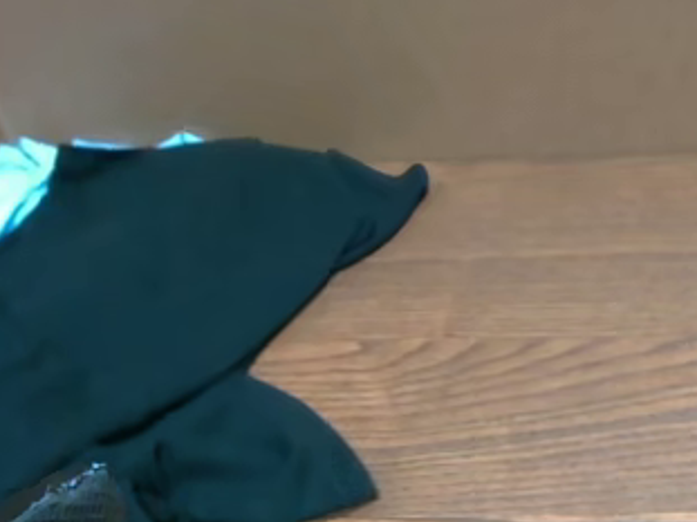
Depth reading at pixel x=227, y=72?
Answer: 61.1 cm.
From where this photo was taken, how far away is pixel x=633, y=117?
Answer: 56.3 cm.
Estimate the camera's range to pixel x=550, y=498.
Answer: 29.7 cm.
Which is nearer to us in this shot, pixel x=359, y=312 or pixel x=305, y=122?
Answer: Pixel x=359, y=312.
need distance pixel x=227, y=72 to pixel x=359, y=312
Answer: 27.1 cm.
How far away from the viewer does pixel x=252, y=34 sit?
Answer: 58.7 cm.
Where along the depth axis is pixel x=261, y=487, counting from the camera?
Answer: 31.5 cm.
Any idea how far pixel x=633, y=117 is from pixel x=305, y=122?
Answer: 27.1 cm.
